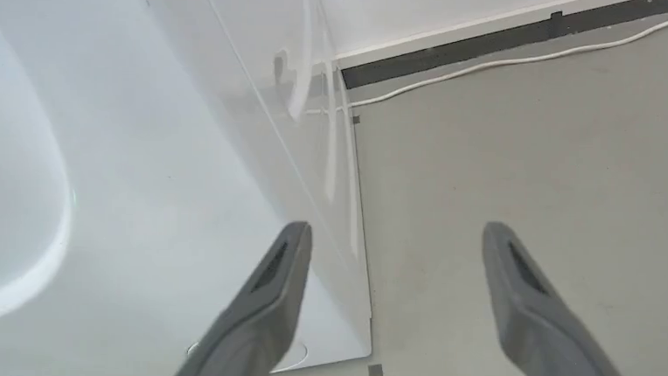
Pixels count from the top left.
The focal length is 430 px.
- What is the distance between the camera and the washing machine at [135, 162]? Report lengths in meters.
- 0.236 meters, roughly.
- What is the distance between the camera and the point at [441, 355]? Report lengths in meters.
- 0.459 meters, roughly.
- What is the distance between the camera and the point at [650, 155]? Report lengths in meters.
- 0.541 meters, roughly.
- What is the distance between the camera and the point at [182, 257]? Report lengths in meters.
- 0.300 meters, roughly.
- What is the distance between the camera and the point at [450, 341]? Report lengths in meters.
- 0.466 meters, roughly.
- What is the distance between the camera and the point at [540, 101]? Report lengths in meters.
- 0.661 meters, roughly.
